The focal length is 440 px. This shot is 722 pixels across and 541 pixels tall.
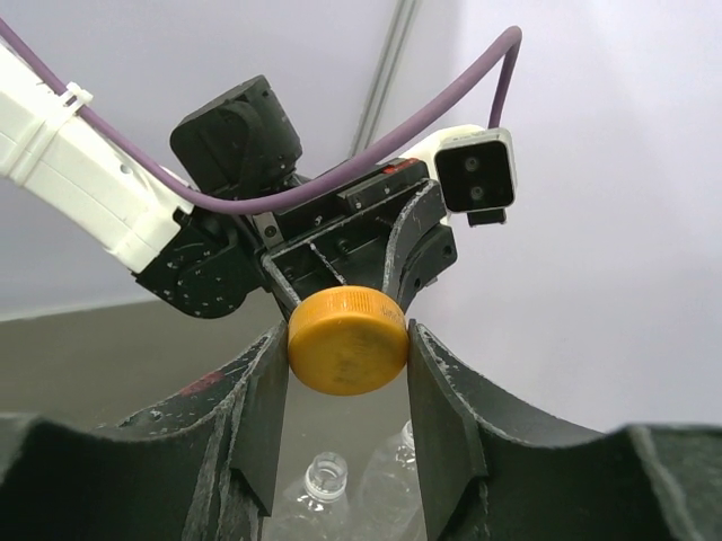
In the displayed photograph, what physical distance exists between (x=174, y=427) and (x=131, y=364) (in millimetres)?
638

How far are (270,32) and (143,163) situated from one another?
56.0 cm

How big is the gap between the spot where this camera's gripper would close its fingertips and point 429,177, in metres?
0.123

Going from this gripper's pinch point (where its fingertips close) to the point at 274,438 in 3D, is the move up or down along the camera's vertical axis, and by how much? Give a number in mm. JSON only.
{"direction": "down", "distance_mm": 24}

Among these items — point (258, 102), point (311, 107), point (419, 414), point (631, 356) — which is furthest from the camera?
point (311, 107)

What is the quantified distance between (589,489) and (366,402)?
2.276 feet

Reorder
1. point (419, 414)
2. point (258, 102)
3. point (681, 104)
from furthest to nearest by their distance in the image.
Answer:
point (681, 104) > point (258, 102) > point (419, 414)

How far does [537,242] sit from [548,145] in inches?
6.12

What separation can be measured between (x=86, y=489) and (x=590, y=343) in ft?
2.456

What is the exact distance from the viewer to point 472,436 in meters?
0.071

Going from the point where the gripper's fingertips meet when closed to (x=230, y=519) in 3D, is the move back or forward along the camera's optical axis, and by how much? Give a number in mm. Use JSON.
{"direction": "back", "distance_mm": 72}

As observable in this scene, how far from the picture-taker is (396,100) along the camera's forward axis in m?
0.910

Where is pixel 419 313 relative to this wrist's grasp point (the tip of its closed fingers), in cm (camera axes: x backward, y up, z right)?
(-76.1, -6.1, 12.3)

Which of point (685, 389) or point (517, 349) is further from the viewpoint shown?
point (517, 349)

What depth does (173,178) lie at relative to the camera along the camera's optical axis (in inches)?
10.44

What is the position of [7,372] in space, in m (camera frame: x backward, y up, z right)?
(-0.548, -0.123, -0.443)

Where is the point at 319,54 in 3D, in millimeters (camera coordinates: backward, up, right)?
(-800, 400, -75)

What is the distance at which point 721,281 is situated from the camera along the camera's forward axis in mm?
562

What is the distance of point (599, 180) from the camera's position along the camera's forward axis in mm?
653

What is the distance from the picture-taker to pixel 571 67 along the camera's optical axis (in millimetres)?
667

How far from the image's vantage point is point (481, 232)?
0.797 m

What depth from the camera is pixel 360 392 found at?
5.75 inches

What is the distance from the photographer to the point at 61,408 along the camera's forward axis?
0.529m

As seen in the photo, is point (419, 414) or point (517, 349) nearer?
point (419, 414)

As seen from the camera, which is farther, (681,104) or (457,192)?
(681,104)

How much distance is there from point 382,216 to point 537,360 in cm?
61.3

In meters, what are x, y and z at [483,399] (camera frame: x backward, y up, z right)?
(-0.086, -0.024, 0.024)
